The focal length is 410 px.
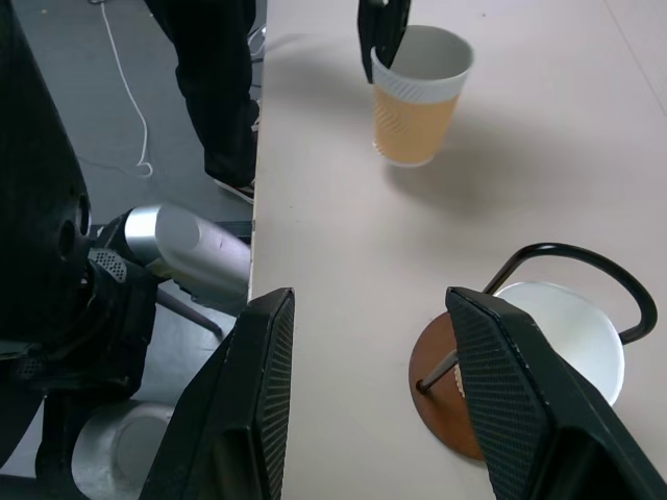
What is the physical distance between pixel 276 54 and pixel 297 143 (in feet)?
0.419

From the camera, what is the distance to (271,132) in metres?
0.396

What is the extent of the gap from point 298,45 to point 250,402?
461mm

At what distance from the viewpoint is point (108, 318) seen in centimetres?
36.6

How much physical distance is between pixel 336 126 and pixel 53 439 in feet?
1.273

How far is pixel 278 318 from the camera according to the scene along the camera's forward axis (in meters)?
0.081

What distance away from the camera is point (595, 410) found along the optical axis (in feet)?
0.202

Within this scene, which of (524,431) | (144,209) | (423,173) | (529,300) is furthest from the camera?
(144,209)

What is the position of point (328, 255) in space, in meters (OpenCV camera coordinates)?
(0.000, 0.004, 0.338)

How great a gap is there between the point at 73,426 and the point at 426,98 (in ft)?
1.348

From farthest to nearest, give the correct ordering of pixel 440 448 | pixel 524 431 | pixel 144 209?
pixel 144 209 > pixel 440 448 > pixel 524 431

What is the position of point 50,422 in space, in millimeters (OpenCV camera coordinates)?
(-254, 157, 373)

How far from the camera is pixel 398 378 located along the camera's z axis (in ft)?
0.956

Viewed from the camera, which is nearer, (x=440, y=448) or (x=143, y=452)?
(x=440, y=448)

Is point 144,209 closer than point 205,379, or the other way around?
point 205,379

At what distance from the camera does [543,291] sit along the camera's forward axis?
212mm

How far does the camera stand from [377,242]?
34.2 centimetres

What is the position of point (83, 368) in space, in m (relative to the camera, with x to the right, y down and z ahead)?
(-0.215, 0.104, 0.359)

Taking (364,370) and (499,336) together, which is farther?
(364,370)

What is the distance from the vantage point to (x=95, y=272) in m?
0.360

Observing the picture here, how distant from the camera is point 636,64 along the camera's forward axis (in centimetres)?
42.5

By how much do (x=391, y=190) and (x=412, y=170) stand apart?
1.10 inches

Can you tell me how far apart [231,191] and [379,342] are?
43.70 inches
